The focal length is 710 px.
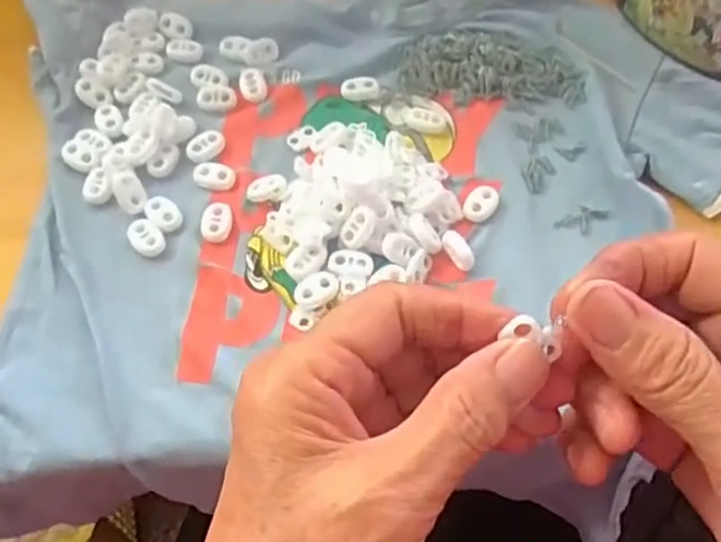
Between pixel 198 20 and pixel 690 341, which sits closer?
pixel 690 341

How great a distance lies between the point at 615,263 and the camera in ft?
0.684

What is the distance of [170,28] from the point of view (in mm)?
434

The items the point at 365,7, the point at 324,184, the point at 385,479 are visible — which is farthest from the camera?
the point at 365,7

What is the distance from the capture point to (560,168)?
1.273ft

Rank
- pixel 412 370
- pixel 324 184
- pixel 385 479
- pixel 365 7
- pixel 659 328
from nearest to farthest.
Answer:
pixel 385 479 < pixel 659 328 < pixel 412 370 < pixel 324 184 < pixel 365 7

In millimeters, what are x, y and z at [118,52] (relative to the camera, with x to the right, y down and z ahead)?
(-144, -130, 422)

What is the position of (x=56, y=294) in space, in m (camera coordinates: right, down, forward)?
(-0.150, 0.012, 0.349)

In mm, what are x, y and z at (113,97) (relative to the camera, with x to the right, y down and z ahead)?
(-143, -100, 409)

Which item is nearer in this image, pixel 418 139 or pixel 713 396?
pixel 713 396

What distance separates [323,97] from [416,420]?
0.267m

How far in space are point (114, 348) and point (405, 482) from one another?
0.201m

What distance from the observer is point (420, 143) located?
15.72 inches

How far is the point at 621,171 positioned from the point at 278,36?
21.6 cm

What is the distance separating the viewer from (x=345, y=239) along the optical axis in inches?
13.96

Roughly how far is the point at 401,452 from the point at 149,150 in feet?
0.862

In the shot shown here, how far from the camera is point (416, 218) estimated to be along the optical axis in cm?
36.1

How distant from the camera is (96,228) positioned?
0.369m

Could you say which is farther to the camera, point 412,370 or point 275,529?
point 412,370

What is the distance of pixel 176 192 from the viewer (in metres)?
0.378

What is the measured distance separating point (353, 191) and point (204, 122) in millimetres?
110

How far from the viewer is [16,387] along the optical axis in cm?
32.6

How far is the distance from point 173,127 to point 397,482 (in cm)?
27.6
